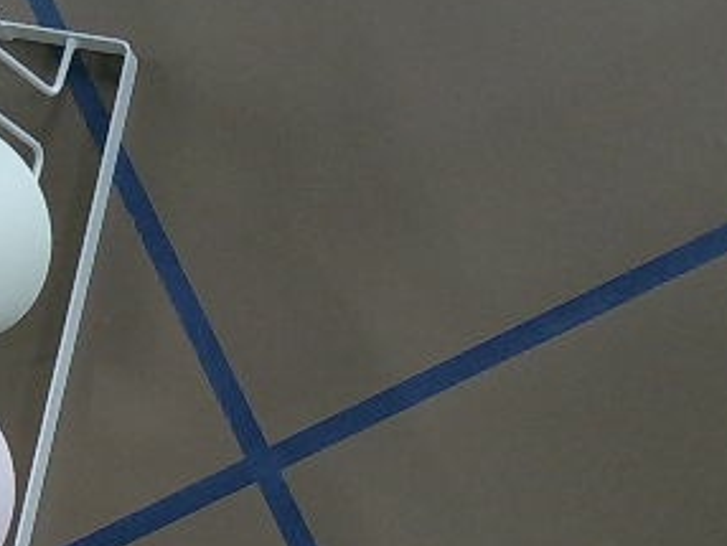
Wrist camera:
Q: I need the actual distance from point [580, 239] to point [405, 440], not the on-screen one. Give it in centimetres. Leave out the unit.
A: 10.0
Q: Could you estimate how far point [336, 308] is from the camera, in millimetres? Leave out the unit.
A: 459
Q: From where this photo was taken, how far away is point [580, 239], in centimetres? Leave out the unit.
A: 46.0
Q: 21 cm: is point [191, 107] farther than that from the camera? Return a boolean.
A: true
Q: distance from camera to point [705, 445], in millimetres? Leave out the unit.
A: 443
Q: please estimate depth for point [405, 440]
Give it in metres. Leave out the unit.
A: 0.447
